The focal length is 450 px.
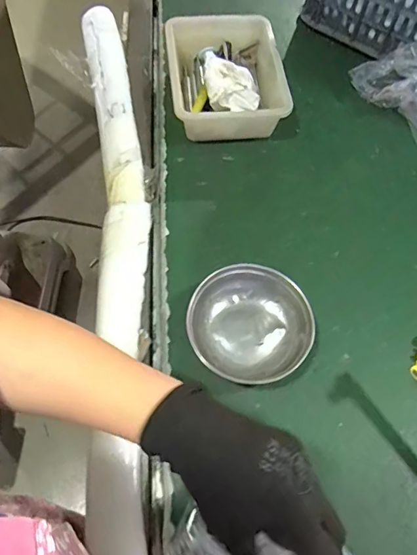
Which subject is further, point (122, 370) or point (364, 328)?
point (364, 328)

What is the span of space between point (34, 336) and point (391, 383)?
433 mm

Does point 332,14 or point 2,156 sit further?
point 2,156

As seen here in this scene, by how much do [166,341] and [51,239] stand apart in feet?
3.828

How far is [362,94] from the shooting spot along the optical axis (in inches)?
30.51

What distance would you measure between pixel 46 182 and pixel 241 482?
1.651 m

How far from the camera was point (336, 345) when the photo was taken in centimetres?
57.1

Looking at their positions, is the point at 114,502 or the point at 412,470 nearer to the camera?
the point at 114,502

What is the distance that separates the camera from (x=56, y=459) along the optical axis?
53.30 inches

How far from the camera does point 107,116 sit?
712 millimetres

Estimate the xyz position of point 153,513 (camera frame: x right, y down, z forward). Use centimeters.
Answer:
(-6.0, 25.5, 48.1)

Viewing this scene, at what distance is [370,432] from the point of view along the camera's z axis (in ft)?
1.728

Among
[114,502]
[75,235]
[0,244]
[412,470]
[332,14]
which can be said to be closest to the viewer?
[114,502]

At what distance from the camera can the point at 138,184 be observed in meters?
0.652

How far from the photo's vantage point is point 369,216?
655 millimetres

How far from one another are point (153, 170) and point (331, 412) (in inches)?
16.75

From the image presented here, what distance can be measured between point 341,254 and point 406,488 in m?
0.304

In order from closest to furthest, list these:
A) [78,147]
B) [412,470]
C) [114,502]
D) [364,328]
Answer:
[114,502] → [412,470] → [364,328] → [78,147]

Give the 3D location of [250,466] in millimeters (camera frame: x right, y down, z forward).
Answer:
(27, 120, 281)

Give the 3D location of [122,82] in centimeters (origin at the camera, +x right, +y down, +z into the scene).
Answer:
(-14.5, -33.1, 75.3)

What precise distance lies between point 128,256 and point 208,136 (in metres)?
0.250

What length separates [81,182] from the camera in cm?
172.8

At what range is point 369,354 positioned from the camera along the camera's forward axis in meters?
0.570
